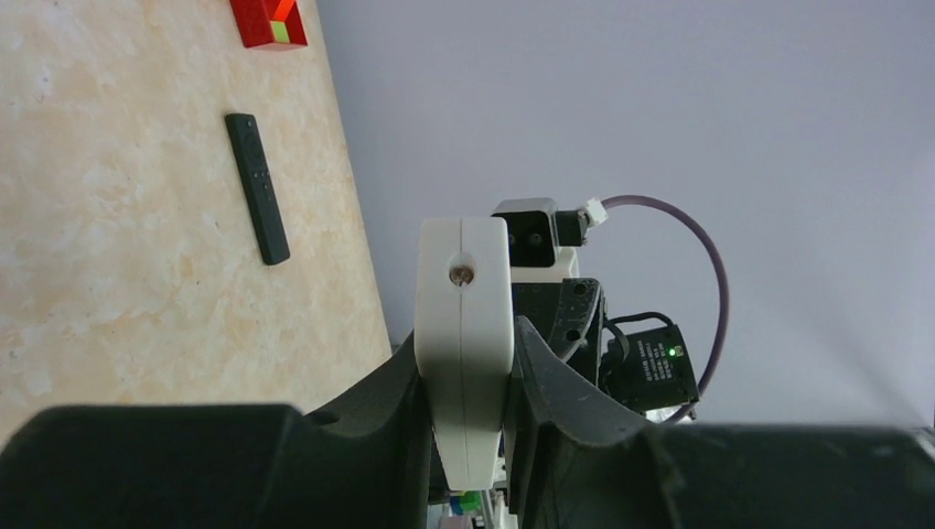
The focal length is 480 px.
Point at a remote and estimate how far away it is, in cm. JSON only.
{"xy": [242, 121], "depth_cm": 45.7}
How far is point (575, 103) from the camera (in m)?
0.774
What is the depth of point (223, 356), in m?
0.400
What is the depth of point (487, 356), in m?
0.099
